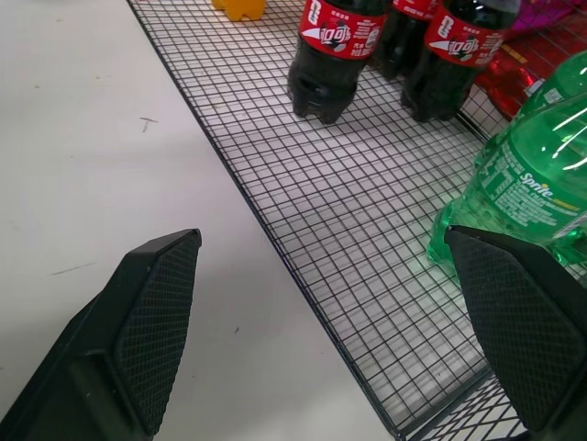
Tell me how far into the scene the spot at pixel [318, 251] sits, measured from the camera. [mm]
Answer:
245 millimetres.
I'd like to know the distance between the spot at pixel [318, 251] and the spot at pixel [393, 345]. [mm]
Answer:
75 millimetres.
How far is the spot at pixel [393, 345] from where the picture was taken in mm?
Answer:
218 millimetres.
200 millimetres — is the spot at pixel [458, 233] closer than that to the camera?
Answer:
Yep.
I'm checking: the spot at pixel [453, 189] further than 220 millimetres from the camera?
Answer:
Yep.
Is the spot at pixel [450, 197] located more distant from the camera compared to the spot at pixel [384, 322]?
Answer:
Yep.
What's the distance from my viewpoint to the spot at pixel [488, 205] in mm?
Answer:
204 millimetres.
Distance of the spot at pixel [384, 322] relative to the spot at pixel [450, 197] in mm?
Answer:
142 millimetres.
